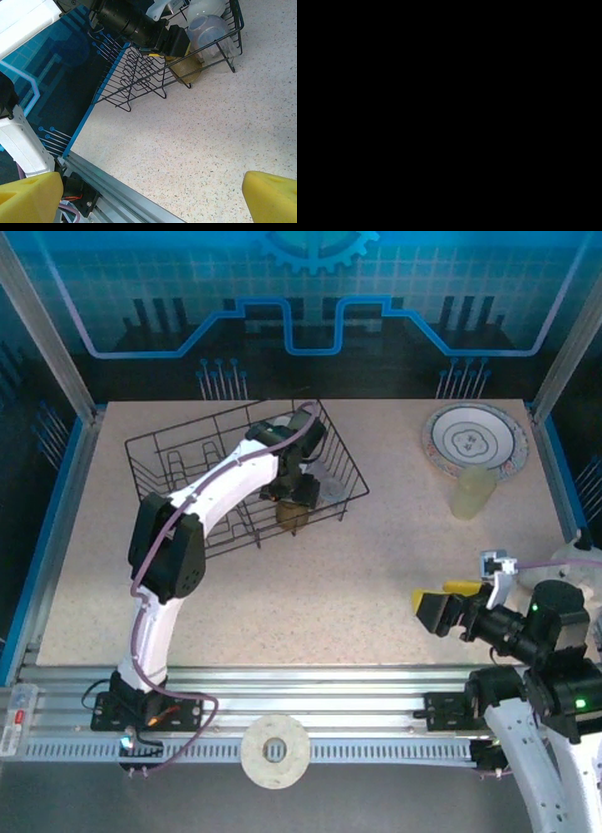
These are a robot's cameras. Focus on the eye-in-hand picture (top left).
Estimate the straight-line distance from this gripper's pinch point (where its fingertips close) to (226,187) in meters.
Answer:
0.259

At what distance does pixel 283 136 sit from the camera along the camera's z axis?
0.284 meters

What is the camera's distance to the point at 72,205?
553mm

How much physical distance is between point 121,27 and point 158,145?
0.274 m

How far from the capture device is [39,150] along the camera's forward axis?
0.417 metres

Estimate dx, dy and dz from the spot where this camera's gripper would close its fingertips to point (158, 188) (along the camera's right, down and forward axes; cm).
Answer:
(1.8, 12.5, 29.2)

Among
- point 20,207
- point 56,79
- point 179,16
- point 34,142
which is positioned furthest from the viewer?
point 56,79

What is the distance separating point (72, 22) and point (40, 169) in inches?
26.47

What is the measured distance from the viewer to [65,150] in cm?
82.1

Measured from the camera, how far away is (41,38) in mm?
737

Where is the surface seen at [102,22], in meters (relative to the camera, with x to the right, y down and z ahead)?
(-0.080, -0.156, 0.308)

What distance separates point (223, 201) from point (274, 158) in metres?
0.103

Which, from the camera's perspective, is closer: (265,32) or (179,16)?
(265,32)

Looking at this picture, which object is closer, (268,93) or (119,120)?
(268,93)

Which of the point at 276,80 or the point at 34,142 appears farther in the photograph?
the point at 34,142

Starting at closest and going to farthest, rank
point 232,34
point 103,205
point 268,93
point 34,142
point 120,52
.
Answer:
point 232,34 → point 268,93 → point 34,142 → point 103,205 → point 120,52

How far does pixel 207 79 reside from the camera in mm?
453

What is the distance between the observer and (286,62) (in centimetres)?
34.1

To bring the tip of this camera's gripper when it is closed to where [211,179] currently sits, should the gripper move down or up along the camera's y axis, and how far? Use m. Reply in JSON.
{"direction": "down", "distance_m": 0.083}

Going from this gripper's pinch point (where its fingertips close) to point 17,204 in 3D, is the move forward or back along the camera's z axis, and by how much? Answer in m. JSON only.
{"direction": "back", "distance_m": 0.029}

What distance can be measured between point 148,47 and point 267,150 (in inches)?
10.84

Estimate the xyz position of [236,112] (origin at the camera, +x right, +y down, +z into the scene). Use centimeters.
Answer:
(17.3, -0.2, 35.8)

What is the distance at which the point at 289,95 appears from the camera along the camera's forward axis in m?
0.308

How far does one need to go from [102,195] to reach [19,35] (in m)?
0.409

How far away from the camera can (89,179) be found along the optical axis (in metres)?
0.565

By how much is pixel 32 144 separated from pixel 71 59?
539 mm

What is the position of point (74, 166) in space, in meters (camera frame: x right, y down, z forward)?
(-0.279, 0.199, 0.669)
